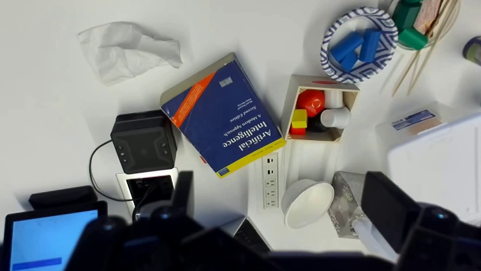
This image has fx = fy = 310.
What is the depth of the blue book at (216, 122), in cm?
69.2
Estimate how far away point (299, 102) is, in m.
0.685
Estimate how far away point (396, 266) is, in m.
0.079
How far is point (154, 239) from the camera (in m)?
0.111
